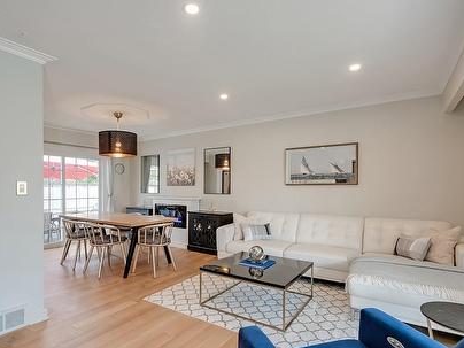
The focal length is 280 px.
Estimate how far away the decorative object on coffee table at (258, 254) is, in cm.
315.8
